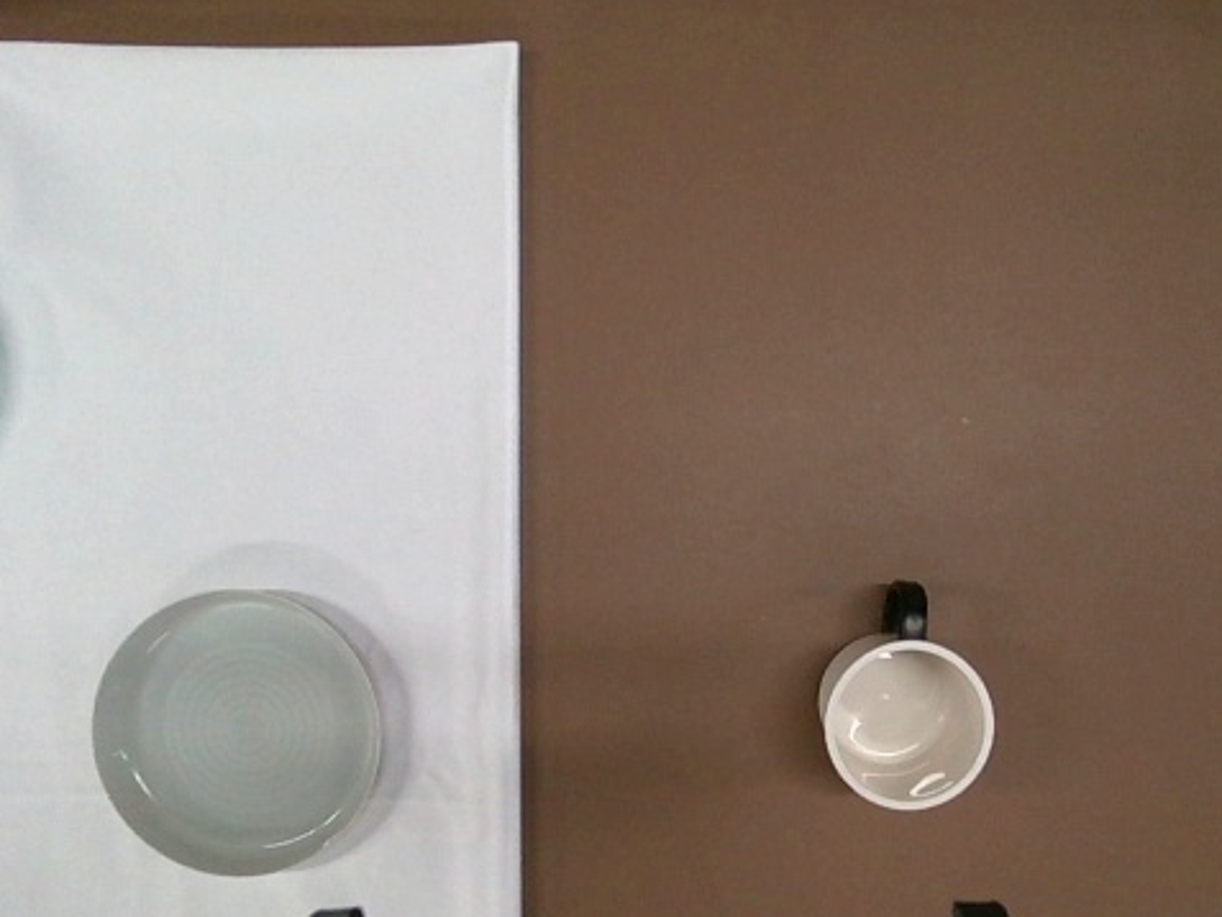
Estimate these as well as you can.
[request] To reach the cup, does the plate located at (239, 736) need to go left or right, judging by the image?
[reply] right
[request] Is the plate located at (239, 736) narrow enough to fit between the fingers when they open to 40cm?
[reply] yes
